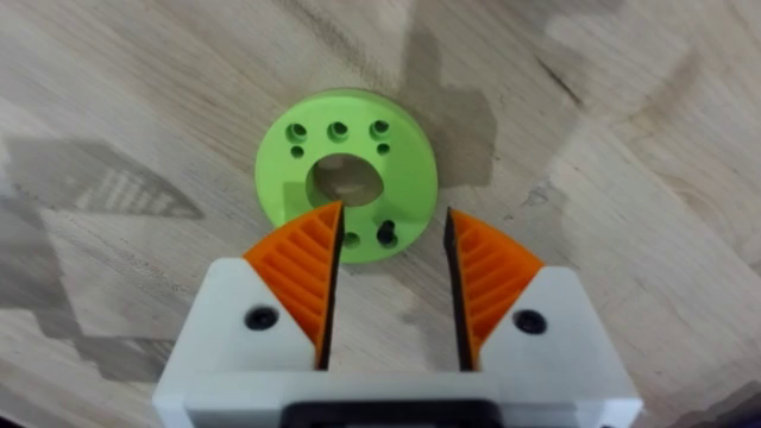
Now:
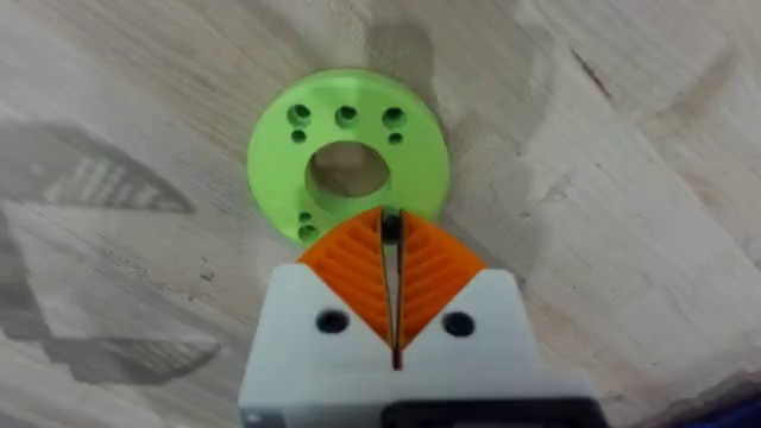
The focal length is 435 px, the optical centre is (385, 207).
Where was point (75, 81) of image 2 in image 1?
[101, 102]
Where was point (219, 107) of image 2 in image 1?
[222, 122]
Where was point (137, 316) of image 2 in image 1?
[155, 316]
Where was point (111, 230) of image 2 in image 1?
[132, 234]
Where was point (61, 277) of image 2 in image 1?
[90, 279]
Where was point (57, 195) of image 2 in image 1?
[86, 203]
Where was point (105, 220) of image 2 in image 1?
[127, 226]
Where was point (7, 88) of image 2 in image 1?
[47, 110]
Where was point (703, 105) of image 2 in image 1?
[673, 107]
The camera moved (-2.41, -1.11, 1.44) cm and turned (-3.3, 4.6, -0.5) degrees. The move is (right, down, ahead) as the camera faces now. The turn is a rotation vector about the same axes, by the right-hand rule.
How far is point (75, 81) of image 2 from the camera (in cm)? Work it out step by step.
Match in image 1: (101, 102)
Lens distortion: small
Corrected for the turn = (101, 102) rotated by (3.3, -4.6, 0.5) degrees = (44, 65)
Shift in x = 44 - 75 = -31 px
Pixels from centre = 44 - 385 = -341 px
Depth = (focal length × move right - pixels from centre × move ahead) / shift = (435 × (-2.41) - (-341) × 1.44) / (-31) = (-1048.35 - (-491.04)) / (-31) = -557.31 / (-31) = 18.0 cm
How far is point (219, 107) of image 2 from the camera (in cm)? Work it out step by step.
Match in image 1: (222, 122)
Lens distortion: small
Corrected for the turn = (222, 122) rotated by (3.3, -4.6, 0.5) degrees = (179, 91)
Shift in x = 179 - 219 = -40 px
Pixels from centre = 179 - 385 = -206 px
Depth = (focal length × move right - pixels from centre × move ahead) / shift = (435 × (-2.41) - (-206) × 1.44) / (-40) = (-1048.35 - (-296.64)) / (-40) = -751.71 / (-40) = 18.8 cm
